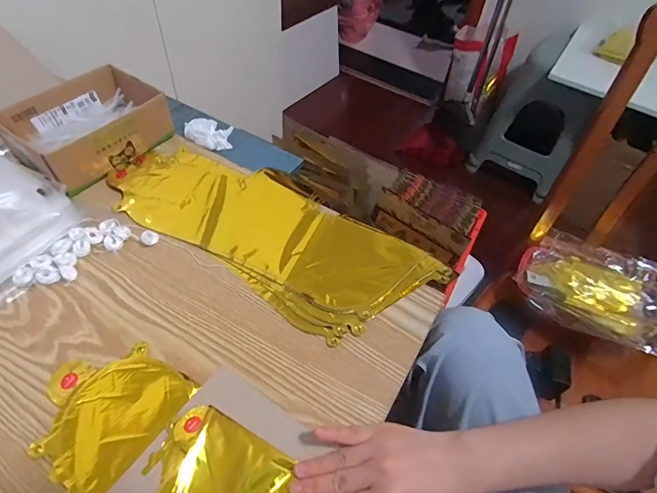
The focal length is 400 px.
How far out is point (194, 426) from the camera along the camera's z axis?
35.5 cm

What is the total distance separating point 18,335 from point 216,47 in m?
1.405

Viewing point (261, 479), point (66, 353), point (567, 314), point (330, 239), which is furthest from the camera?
point (567, 314)

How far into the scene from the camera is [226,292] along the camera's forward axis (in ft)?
1.491

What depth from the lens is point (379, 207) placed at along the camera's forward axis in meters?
0.823

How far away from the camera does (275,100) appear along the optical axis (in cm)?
163.1

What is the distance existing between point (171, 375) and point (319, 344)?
150 millimetres

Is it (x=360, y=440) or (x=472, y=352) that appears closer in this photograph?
(x=360, y=440)

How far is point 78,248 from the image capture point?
18.46 inches

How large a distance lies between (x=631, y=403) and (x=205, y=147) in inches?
23.67

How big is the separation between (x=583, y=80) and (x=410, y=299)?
6.564 feet

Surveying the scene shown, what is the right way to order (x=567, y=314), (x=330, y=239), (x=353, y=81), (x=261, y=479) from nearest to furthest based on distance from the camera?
(x=261, y=479) → (x=330, y=239) → (x=567, y=314) → (x=353, y=81)

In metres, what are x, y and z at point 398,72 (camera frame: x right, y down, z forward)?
(0.398, -0.987, 2.289)

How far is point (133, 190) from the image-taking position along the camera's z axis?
0.530 m

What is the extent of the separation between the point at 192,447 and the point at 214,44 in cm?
153.9

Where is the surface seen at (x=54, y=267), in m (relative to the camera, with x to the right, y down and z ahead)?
(-0.309, 0.023, 0.450)

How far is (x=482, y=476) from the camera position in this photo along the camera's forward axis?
33.4cm

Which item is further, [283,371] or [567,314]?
[567,314]

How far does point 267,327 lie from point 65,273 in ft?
0.780

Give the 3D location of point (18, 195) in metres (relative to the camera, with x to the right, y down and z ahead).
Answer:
(-0.390, -0.064, 0.499)

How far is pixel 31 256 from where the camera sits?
1.495ft

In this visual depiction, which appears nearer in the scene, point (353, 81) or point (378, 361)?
point (378, 361)

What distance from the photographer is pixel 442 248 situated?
802mm
